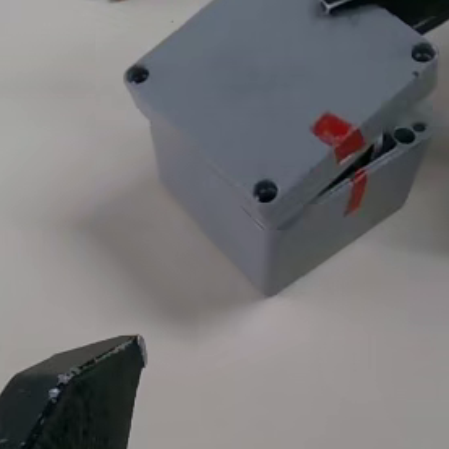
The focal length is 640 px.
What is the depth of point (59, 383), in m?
0.07
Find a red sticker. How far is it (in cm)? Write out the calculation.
Pixel: (329, 128)
Edge pixels: (322, 115), (355, 153)
Size in pixels = sqrt((355 - 322)^2 + (153 - 115)^2) = 50 px
True size: about 1.5 cm
Depth = focal length * true size / size in pixels = 640 * 1.5 / 50 = 19.2 cm
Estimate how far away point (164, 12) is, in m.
0.31
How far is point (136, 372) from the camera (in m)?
0.10
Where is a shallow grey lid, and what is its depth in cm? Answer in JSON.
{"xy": [265, 76], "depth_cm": 19.2}
